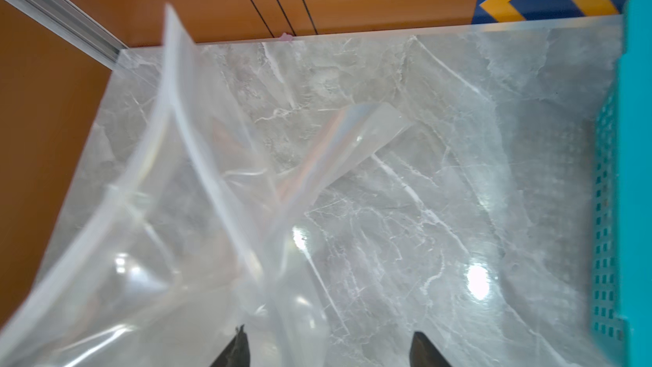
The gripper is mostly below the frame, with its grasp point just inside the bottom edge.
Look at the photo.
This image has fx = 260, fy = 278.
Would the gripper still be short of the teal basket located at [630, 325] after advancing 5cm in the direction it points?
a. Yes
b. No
b

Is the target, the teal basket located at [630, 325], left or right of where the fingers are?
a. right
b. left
a

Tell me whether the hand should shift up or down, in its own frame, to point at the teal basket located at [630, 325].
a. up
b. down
b

